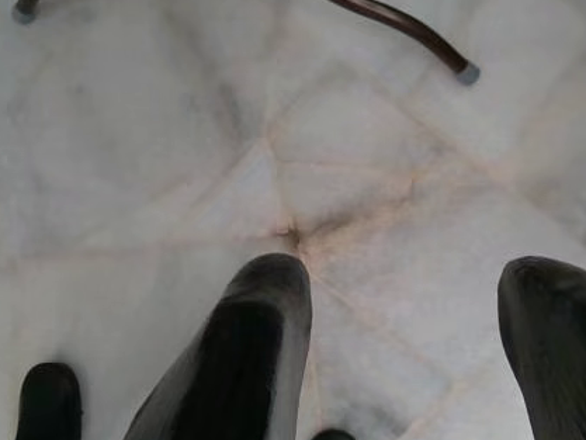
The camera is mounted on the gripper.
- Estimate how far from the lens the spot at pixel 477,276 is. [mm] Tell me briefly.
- About 666 millimetres.
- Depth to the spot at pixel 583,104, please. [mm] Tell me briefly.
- I'd say 721 millimetres.
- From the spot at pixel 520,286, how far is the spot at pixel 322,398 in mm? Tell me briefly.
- I'd say 589 millimetres.
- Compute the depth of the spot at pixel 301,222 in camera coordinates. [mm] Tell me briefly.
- Roughly 710 millimetres from the viewpoint.
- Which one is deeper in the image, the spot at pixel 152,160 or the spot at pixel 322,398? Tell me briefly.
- The spot at pixel 152,160 is the farther one.
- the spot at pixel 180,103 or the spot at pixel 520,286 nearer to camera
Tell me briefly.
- The spot at pixel 520,286, by the look of it.
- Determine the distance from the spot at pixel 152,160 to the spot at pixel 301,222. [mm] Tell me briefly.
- I get 216 millimetres.
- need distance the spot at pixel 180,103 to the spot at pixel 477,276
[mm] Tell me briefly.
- It's about 447 millimetres.
